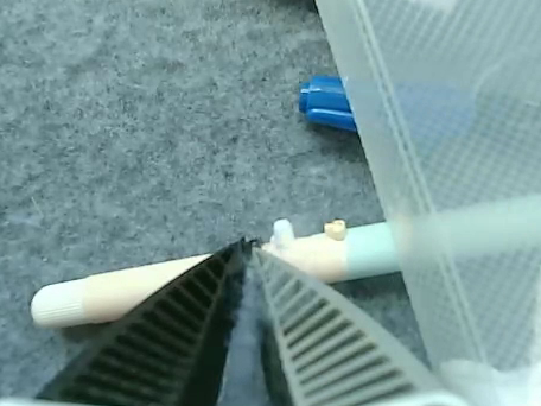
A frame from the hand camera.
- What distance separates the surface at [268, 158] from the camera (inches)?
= 5.6
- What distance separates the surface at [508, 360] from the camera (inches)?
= 5.7
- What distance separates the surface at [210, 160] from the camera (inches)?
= 5.6
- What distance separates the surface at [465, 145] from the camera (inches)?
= 5.1
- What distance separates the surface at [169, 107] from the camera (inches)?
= 5.7
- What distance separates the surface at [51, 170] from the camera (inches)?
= 5.7
